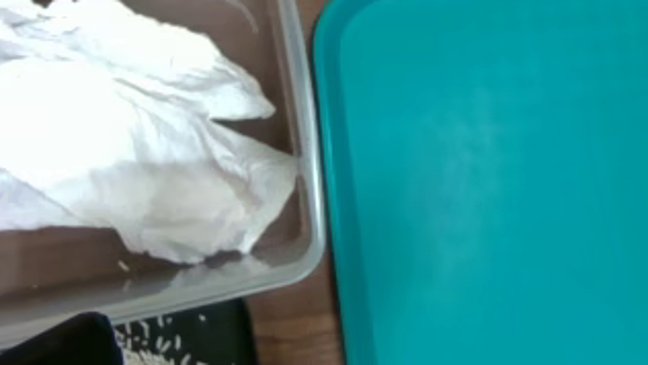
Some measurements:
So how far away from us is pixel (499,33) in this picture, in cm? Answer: It's 40.0cm away.
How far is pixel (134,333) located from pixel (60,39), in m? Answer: About 0.163m.
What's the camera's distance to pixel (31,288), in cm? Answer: Pixel (31,288) sits about 39.7cm away.
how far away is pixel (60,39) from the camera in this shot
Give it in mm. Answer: It's roughly 378mm from the lens.
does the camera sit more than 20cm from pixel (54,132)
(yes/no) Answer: yes
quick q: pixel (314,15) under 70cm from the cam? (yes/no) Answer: yes
